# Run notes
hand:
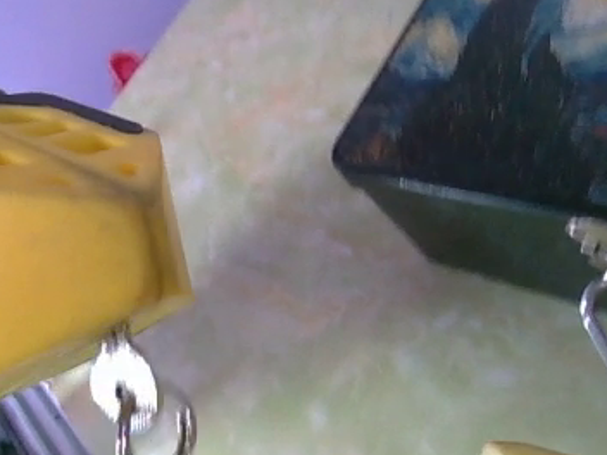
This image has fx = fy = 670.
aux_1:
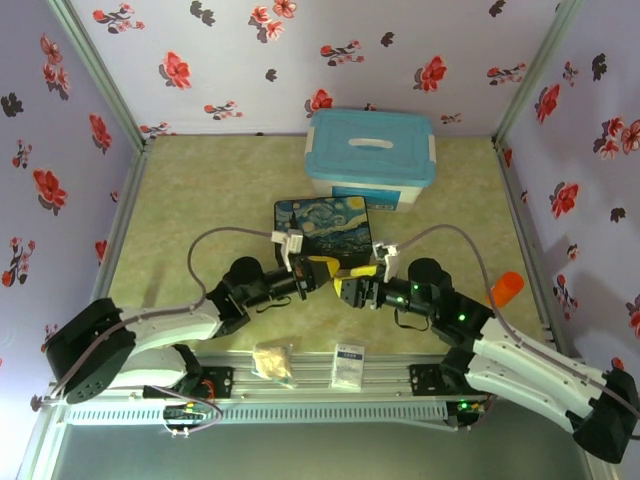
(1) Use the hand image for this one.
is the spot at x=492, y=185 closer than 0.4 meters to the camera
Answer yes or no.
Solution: Yes.
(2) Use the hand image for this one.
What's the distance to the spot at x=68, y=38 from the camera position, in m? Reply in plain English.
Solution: Measured from the camera, the spot at x=68, y=38 is 0.711 meters away.
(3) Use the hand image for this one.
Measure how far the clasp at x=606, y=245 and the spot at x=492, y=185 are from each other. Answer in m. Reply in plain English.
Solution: The clasp at x=606, y=245 and the spot at x=492, y=185 sit about 0.042 meters from each other.
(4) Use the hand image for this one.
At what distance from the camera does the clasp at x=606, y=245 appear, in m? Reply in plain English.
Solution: The clasp at x=606, y=245 has a depth from the camera of 0.221 meters.
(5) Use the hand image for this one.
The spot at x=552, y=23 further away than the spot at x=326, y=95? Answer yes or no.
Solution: No.
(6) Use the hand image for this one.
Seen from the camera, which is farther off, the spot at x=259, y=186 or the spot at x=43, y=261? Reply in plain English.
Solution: Measured from the camera, the farther of the spot at x=259, y=186 and the spot at x=43, y=261 is the spot at x=259, y=186.
